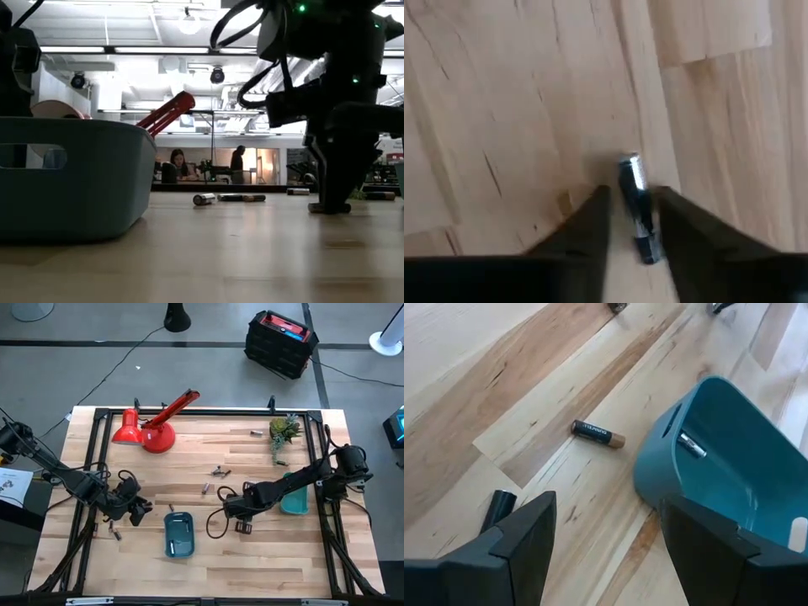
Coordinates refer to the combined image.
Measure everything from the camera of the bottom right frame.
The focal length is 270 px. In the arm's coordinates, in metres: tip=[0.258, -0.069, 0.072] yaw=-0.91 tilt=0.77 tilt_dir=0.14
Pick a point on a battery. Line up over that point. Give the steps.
Battery: pixel (597, 434)
Where the gripper would land: (546, 520)
Gap right in the picture ≈ 0.035 m
Gap up in the picture ≈ 0.064 m
Picture right, in the arm's axes = (cos(yaw), sin(yaw)) = (cos(-0.91), sin(-0.91)) = (0.614, -0.790)
Picture up, in the arm's axes = (-sin(yaw), cos(yaw)) = (0.790, 0.614)
Move = gap right × picture right + gap up × picture up = 0.035 × (0.614, -0.790) + 0.064 × (0.790, 0.614) = (0.072, 0.012) m
New position = tip + move = (0.258, -0.069) + (0.072, 0.012) = (0.330, -0.057) m
Distance to move = √(0.072² + 0.012²) = 0.073 m
Lined up already (within 0.02 m)? 0.073 ≥ 0.02, so no
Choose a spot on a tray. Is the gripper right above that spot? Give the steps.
Tray: pixel (736, 474)
Where the gripper would land: (546, 520)
Gap right in the picture ≈ 0.189 m
Gap up in the picture ≈ 0.048 m
Picture right, in the arm's axes = (cos(yaw), sin(yaw)) = (cos(-0.91), sin(-0.91)) = (0.614, -0.790)
Picture up, in the arm's axes = (-sin(yaw), cos(yaw)) = (0.790, 0.614)
Move = gap right × picture right + gap up × picture up = 0.189 × (0.614, -0.790) + 0.048 × (0.790, 0.614) = (0.154, -0.120) m
New position = tip + move = (0.258, -0.069) + (0.154, -0.120) = (0.412, -0.189) m
Distance to move = √(0.154² + (-0.120)²) = 0.195 m
Lined up (within 0.02 m)? 0.195 ≥ 0.02, so no
